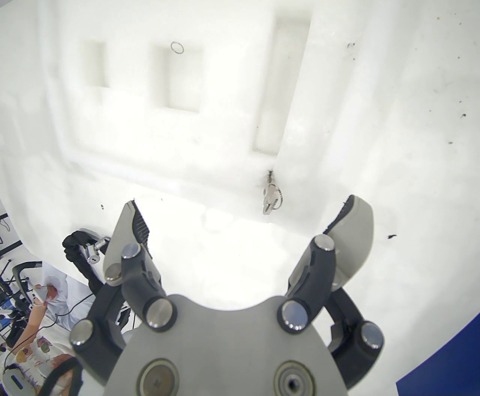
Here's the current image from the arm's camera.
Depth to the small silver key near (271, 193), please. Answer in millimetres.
146mm
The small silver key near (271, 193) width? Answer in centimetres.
1.5cm
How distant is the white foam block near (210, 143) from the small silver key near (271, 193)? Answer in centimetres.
6.9cm
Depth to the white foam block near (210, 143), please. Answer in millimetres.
158mm
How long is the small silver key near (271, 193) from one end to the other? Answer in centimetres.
3.2cm
